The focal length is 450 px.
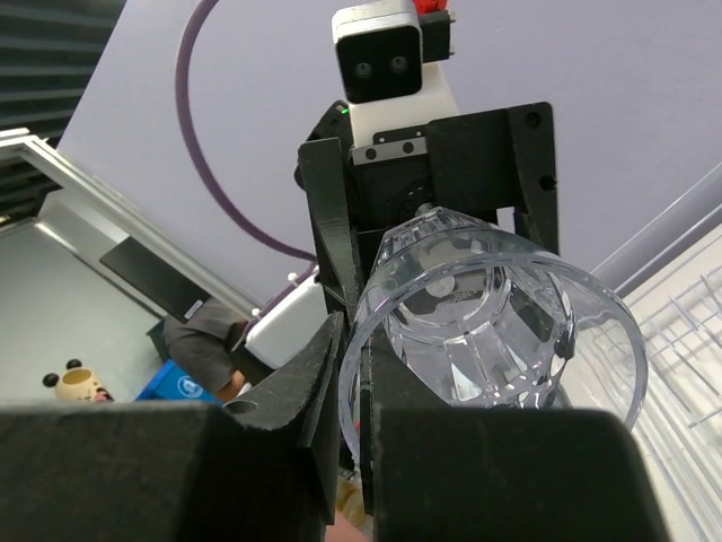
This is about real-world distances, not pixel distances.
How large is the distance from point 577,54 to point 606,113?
0.09 m

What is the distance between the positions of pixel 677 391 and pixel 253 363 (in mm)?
487

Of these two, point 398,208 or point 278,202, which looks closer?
point 398,208

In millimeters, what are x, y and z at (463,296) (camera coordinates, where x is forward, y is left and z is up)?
(199, -42, -13)

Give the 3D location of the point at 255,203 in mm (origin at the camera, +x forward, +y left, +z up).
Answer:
(737, 191, 108)

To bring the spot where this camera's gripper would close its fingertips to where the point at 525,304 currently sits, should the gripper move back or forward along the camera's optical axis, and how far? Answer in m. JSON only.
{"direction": "forward", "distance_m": 0.039}

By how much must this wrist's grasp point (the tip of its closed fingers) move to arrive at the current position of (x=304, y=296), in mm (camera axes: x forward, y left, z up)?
(293, 61, -9)

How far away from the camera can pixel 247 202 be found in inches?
29.04

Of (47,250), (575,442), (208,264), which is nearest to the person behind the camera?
(575,442)

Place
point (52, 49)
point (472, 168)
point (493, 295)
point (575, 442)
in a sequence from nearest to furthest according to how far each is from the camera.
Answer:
point (575, 442) → point (493, 295) → point (472, 168) → point (52, 49)

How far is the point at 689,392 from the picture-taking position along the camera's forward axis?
0.49 m

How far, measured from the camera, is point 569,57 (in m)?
0.58

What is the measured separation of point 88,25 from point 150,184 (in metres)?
2.30

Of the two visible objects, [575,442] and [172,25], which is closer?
[575,442]

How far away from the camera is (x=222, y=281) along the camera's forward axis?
2.624ft

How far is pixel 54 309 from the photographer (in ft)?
8.88

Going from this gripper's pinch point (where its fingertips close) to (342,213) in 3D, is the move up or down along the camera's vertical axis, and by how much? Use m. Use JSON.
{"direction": "up", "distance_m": 0.044}

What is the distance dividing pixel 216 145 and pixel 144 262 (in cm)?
30.1

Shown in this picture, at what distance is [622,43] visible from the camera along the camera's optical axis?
0.57 m

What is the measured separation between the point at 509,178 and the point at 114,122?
2.363ft

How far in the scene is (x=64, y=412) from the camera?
34 millimetres

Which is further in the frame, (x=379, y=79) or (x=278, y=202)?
(x=278, y=202)

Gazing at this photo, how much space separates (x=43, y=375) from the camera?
246.2 centimetres

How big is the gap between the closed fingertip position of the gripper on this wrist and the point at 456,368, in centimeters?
6.7

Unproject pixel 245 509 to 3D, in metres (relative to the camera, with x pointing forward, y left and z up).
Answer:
(0.043, 0.012, -0.024)

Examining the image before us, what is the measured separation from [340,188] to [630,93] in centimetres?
56.3

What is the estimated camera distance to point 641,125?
60.5cm
